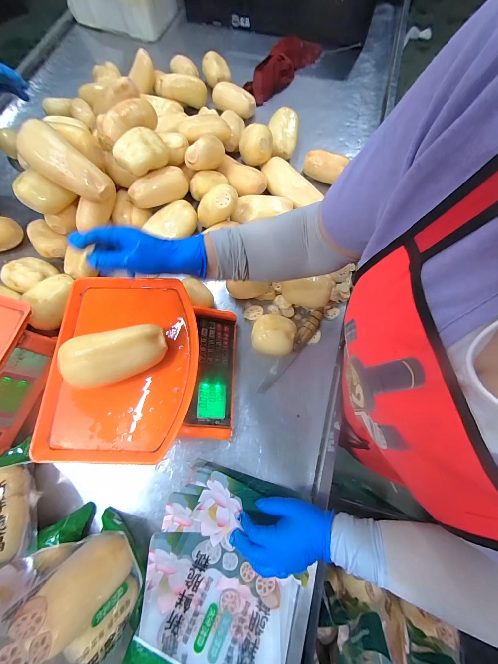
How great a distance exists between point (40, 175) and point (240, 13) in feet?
2.931

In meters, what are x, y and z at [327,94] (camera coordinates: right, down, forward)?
(0.238, -0.716, 0.762)

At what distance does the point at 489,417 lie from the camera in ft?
0.565

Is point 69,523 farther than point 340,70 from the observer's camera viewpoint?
No

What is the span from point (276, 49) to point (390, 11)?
49.4cm

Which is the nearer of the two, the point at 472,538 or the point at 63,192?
the point at 472,538

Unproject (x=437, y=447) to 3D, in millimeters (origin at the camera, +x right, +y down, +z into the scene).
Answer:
(140, 85, 190)

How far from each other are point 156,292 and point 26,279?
0.298m

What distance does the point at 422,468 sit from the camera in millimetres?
202

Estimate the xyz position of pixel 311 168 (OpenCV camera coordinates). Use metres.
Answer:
(0.156, -0.408, 0.630)

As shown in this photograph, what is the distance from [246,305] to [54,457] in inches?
15.94

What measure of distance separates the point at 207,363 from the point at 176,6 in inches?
47.95

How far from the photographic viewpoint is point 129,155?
48.4 cm

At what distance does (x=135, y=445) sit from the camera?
1.195 ft

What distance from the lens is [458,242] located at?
17.4 centimetres

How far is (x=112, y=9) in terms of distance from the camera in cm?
80.7

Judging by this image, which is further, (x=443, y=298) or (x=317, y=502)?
(x=317, y=502)

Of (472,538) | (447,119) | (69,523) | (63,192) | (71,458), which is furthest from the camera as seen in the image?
(63,192)

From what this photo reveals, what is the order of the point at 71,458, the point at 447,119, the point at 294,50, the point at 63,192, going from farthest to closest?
1. the point at 294,50
2. the point at 63,192
3. the point at 71,458
4. the point at 447,119

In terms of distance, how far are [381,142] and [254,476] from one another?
494mm

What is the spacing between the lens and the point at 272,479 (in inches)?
17.92

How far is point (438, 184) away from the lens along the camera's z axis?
18.4 centimetres

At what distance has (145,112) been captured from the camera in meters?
0.545
